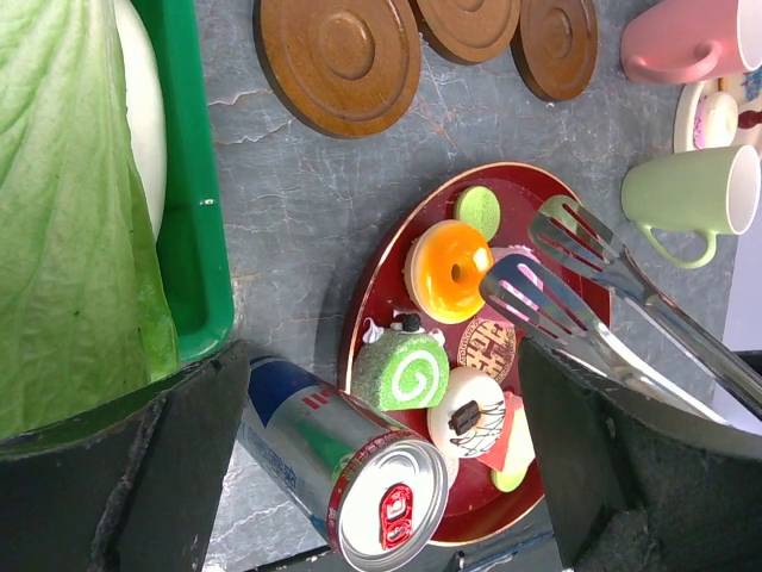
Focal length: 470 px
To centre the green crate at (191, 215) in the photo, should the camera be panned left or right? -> Left.
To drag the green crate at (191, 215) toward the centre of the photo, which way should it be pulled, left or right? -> Right.
